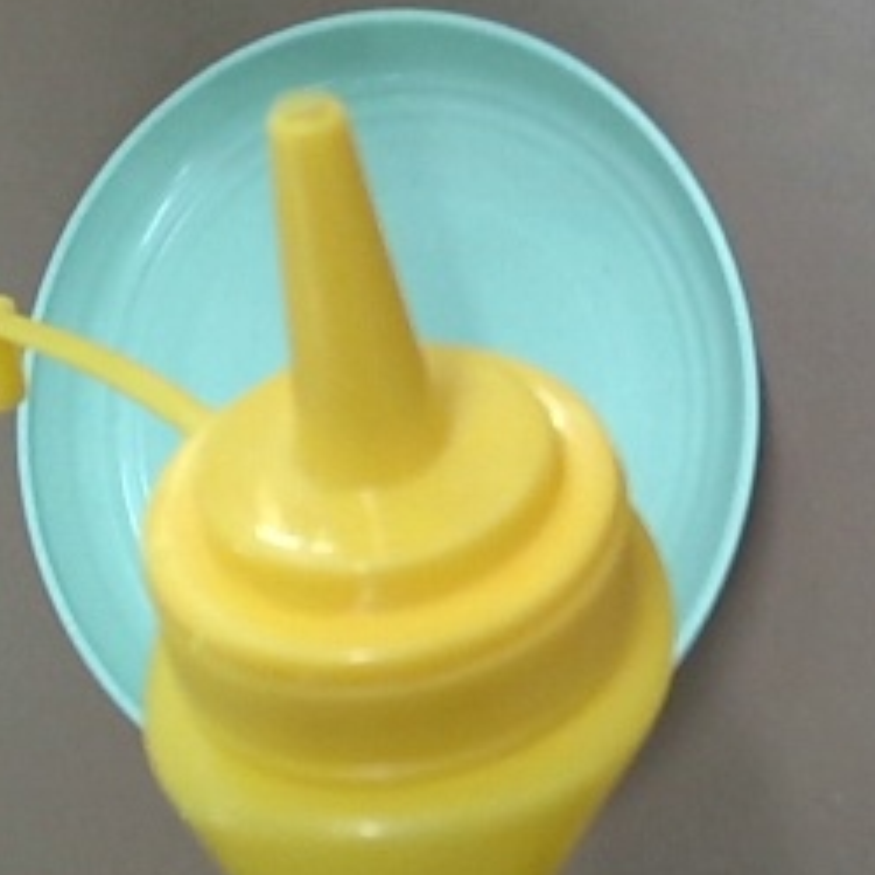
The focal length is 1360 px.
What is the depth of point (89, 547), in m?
0.36
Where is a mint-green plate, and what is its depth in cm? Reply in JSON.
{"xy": [551, 232], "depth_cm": 34.3}
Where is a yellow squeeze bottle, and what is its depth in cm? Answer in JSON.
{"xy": [411, 600], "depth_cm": 9.3}
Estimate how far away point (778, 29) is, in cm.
33.7
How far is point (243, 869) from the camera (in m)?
0.10
